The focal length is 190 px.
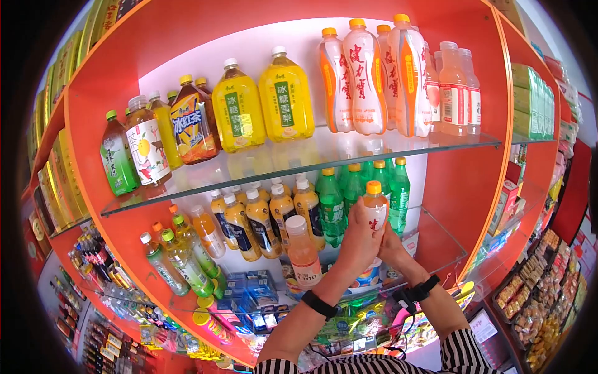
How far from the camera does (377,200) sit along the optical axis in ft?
1.244

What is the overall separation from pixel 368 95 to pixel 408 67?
8.9 cm

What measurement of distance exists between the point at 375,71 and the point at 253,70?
34.1 cm

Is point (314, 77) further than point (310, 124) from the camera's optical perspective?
Yes

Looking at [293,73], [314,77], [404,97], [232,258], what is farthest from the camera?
[232,258]

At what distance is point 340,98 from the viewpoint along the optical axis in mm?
338

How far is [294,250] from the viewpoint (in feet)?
1.259

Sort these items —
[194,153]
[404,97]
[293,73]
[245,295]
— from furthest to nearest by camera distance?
[245,295] > [194,153] > [293,73] > [404,97]

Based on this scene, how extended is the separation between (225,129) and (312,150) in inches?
7.10

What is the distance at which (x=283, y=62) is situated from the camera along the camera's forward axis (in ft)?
1.024

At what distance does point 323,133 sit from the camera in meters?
0.518

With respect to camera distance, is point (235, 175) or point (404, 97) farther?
point (235, 175)

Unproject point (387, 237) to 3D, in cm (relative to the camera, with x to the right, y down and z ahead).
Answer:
(16.4, 10.0, 39.0)

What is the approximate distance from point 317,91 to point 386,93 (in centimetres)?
19.7

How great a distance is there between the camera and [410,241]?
2.254 feet

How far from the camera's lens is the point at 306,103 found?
334 millimetres

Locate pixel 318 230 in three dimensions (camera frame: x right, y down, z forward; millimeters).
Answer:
(14, 105, 511)

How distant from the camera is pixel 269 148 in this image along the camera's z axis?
1.255 ft

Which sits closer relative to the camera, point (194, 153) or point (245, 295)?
point (194, 153)

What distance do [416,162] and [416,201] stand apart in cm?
16.2

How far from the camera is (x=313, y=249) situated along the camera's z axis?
390 mm

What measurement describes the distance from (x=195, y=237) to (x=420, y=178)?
74.0cm

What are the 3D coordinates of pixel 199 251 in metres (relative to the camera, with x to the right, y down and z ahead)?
(-0.306, 0.163, 0.431)
